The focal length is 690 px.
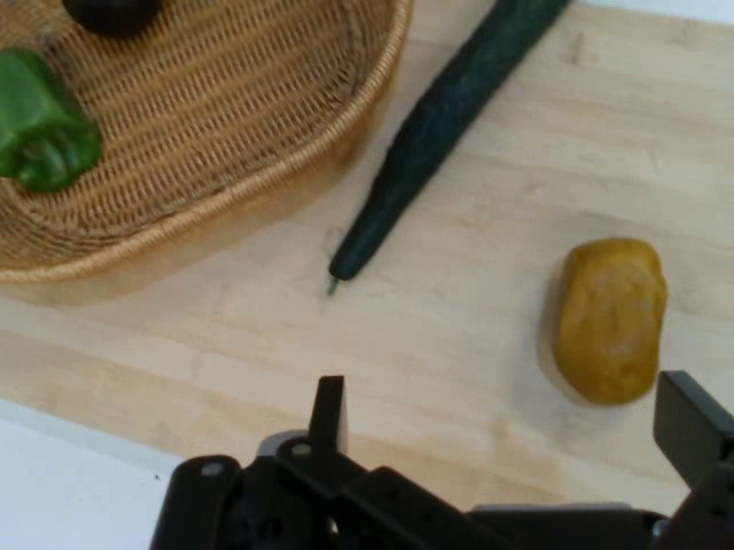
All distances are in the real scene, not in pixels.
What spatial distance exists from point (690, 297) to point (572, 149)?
0.373ft

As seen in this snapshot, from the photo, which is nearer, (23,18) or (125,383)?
(125,383)

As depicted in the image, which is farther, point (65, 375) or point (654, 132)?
point (65, 375)

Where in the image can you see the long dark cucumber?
(443,126)

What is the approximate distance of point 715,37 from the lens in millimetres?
437

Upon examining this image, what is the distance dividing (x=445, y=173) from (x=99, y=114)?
0.815ft

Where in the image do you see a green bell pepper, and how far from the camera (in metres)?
(41, 119), 0.428 metres

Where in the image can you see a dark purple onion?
(112, 13)

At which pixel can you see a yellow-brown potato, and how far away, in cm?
(609, 319), 36.6 cm

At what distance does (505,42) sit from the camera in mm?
427

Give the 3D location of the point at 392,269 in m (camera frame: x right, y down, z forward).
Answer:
(0.016, -0.003, 0.444)

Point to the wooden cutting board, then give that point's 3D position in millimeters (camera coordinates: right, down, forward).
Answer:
(483,332), at (71, 36, 425)

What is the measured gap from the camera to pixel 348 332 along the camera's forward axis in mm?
441

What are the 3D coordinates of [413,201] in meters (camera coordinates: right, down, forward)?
(0.030, -0.048, 0.450)

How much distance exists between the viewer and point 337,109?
462mm

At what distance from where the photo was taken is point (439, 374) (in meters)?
0.425

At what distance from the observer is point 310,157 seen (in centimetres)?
38.7

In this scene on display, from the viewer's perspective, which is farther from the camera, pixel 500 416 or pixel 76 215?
pixel 76 215

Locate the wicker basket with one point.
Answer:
(241, 172)

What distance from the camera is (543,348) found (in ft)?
1.368

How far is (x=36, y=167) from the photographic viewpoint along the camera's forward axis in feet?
1.498

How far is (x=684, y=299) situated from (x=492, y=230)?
0.117 meters

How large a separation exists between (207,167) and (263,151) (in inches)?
1.59
